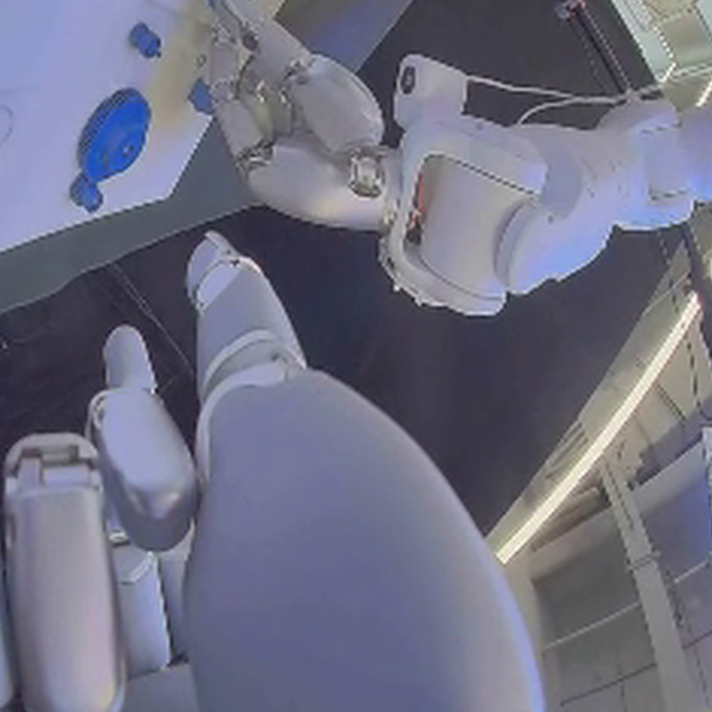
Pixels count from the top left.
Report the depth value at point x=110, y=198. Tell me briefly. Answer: Estimated at 12 inches.
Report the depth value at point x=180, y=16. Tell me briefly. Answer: Estimated at 9 inches.
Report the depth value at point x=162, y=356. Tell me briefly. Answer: Estimated at 30 inches.
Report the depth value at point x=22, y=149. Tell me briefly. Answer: Estimated at 7 inches.
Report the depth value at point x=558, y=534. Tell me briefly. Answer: Estimated at 99 inches.
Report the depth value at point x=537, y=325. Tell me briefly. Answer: Estimated at 45 inches.
